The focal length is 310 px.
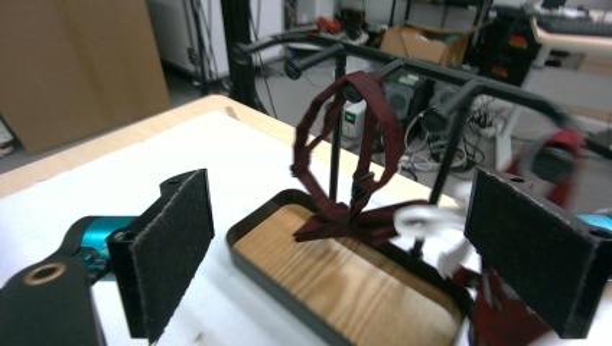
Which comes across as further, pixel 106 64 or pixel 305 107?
pixel 305 107

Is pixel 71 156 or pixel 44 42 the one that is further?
pixel 44 42

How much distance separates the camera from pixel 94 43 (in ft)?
4.96

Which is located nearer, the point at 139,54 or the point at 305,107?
the point at 139,54

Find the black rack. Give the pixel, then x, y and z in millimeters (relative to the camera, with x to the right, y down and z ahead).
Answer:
[420,68], at (68, -62, 185)

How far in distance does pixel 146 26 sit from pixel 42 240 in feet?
5.51

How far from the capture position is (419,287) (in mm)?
267

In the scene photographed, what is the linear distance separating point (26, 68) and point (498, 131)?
2.29 m

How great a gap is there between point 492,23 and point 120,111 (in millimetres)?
2455

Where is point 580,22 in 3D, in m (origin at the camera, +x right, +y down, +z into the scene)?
(0.922, -0.504, 1.048)

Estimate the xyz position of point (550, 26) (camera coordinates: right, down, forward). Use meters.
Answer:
(0.803, -0.480, 1.023)

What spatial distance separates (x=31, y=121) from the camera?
1.47m

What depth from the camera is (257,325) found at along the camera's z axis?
25.1 cm

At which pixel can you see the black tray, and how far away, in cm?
[274,284], 24.9 cm

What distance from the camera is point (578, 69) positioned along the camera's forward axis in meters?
1.77

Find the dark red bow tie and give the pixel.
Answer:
(347, 163)

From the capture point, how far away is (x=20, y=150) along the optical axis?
155.8 cm

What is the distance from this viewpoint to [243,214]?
349 millimetres

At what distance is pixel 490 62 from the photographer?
7.582ft

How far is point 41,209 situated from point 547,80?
178.7 centimetres
